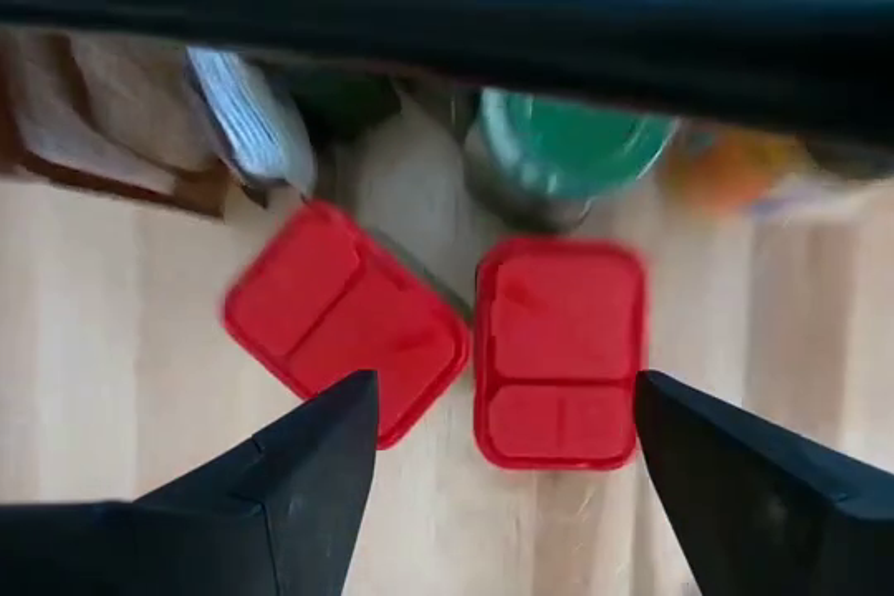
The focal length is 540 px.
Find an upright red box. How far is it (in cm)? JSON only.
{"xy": [560, 351], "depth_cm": 15.2}
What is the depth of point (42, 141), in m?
0.12
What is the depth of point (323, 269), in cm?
15.3
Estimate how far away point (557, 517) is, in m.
0.24
